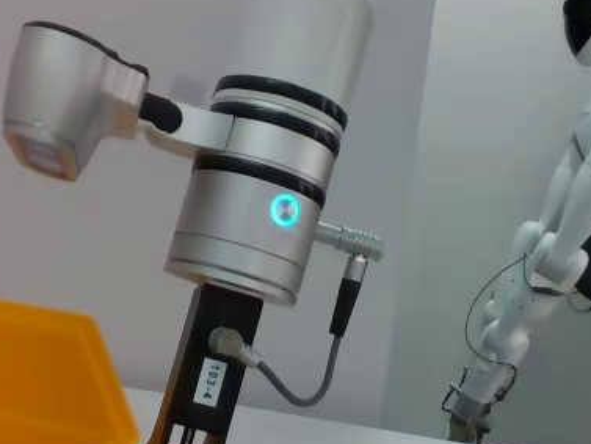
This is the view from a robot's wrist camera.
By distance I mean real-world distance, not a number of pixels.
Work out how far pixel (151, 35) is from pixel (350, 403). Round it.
36 cm

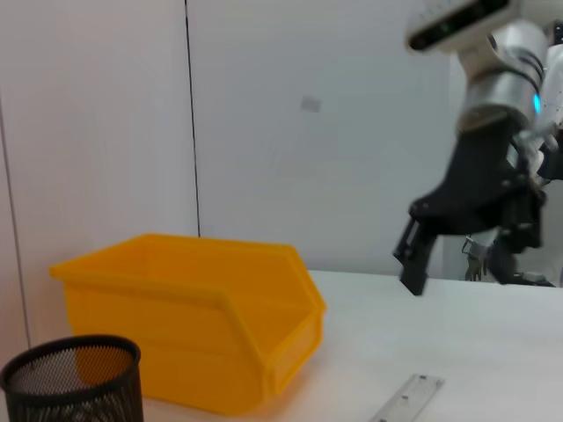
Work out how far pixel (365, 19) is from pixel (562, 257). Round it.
166 cm

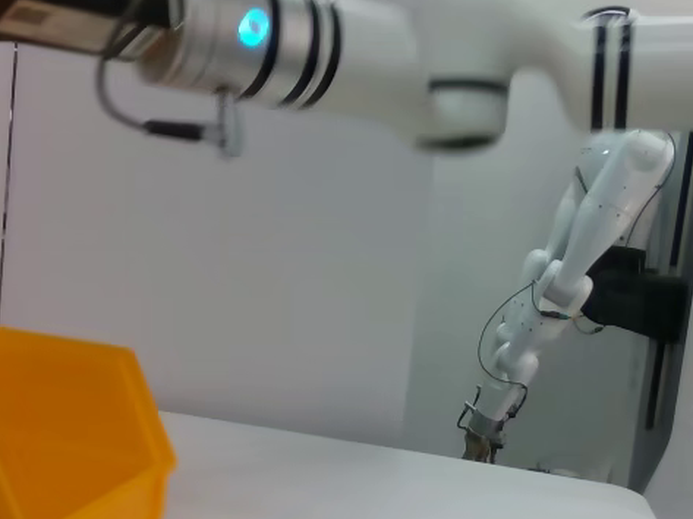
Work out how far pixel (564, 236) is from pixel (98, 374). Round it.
163 cm

